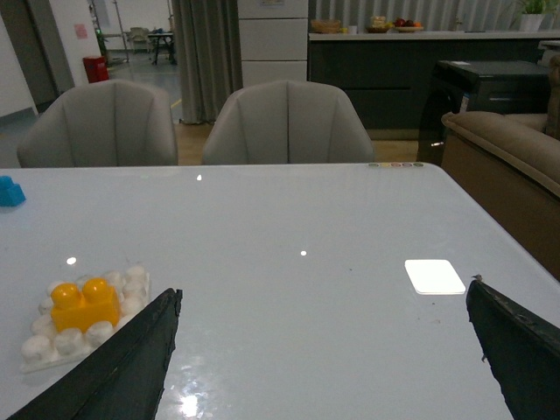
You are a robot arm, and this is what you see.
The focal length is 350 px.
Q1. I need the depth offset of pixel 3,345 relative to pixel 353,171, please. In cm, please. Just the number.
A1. -45.0

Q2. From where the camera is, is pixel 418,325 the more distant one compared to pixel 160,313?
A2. Yes.

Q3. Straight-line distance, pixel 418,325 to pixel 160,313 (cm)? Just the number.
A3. 40.9

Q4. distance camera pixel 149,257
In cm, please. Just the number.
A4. 55.2

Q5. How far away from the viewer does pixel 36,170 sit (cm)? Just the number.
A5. 88.6

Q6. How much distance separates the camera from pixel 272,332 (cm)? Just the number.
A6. 42.0

